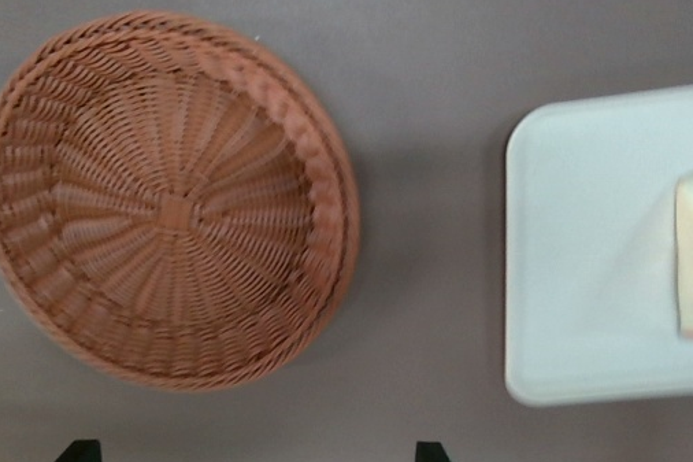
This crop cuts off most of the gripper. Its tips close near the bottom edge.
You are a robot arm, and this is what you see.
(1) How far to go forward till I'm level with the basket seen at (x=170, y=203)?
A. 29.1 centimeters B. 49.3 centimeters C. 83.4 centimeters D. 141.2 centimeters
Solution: A
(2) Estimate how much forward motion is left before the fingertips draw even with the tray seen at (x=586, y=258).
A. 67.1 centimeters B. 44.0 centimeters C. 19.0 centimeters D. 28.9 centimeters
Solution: D
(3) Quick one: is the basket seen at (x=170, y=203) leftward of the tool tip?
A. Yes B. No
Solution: A
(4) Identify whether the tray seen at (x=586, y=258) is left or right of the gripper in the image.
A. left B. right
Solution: B
